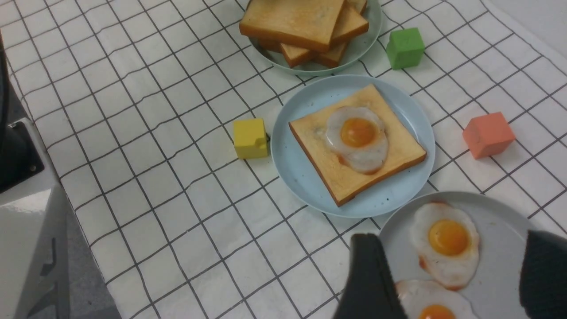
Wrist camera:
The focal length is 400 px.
What's the grasp width for the egg seen at (444, 235)? [centimeters] Leave out the unit.
7
Find the depth of the egg seen at (444, 235). [centimeters] Leave out the unit.
42
